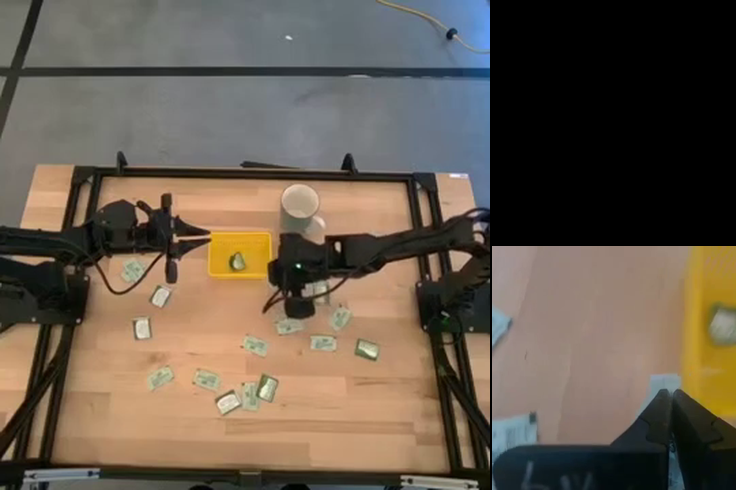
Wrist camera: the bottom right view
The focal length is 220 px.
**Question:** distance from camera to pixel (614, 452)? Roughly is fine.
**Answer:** ~35 mm

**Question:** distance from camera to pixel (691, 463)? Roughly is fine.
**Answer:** ~66 mm

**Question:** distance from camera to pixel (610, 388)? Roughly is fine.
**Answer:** ~177 mm

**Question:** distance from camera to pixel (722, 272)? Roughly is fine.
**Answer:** ~194 mm

